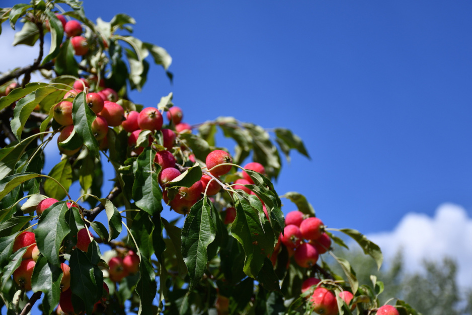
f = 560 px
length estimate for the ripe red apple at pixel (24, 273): 0.025 meters
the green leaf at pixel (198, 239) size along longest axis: 0.082 meters
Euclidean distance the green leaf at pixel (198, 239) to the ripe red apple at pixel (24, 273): 0.153 meters
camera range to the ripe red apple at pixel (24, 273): 0.487 meters
